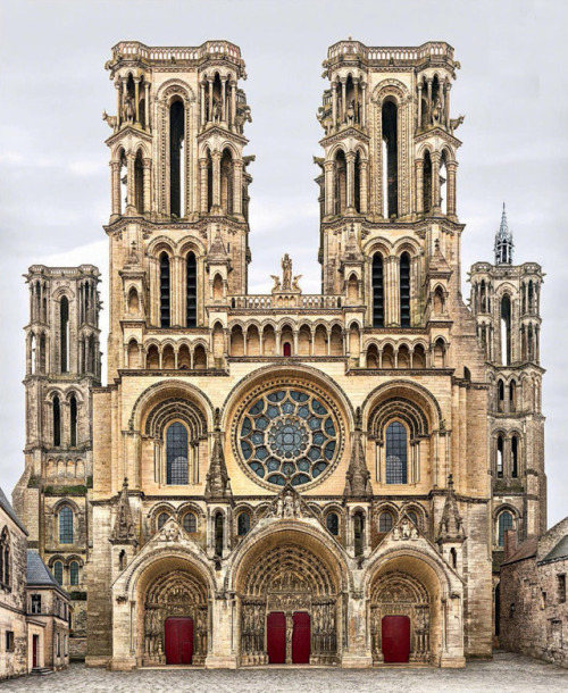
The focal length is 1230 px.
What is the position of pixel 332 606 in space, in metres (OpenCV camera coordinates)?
(2.33, 12.54, 59.25)

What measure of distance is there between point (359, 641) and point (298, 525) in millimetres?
5960

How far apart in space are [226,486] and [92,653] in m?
10.9

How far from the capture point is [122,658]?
184ft

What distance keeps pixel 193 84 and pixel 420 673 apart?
33883 mm

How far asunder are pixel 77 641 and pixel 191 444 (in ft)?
75.2

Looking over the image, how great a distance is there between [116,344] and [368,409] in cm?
1358

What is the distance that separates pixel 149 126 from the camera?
67250mm

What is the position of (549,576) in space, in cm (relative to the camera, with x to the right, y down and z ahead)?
(1317, 1142, 6091)

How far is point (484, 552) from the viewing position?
6112 centimetres

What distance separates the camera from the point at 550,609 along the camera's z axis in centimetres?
6016

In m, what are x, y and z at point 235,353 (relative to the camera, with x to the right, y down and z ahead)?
(-2.48, 0.38, 63.03)

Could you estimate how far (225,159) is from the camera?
67.8 meters

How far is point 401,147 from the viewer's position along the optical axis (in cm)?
6750

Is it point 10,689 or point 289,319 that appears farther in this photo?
point 289,319

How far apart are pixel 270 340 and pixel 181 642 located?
51.5 feet

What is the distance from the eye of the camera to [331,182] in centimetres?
6688

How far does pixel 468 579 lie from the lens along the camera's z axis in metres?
60.8

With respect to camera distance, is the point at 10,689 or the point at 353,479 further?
the point at 353,479

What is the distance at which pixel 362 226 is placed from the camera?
65.6 meters
